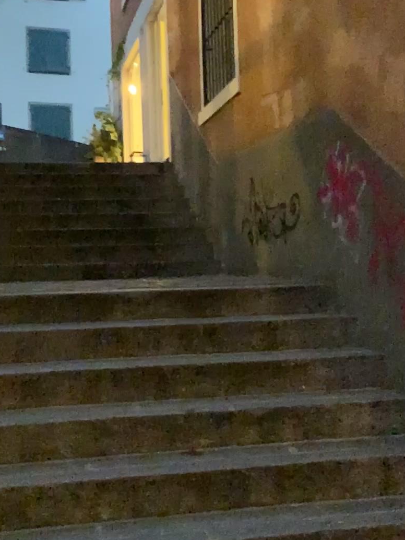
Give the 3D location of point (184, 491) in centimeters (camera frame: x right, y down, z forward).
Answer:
(-7, 83, 315)

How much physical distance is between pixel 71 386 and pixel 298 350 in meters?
1.12

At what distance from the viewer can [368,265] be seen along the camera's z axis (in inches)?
160

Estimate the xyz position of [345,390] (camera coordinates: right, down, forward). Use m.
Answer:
(0.64, 0.54, 3.77)

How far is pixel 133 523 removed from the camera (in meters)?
2.97

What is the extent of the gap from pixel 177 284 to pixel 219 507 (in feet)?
5.58

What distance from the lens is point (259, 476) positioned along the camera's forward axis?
10.7 ft

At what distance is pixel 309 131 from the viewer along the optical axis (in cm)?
485

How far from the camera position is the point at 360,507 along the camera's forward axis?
3.05 metres

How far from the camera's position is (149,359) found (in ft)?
12.7

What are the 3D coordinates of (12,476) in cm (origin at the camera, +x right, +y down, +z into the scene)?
(-70, 76, 311)

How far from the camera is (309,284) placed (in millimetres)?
4657

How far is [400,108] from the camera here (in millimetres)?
3700

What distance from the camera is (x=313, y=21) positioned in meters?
4.83
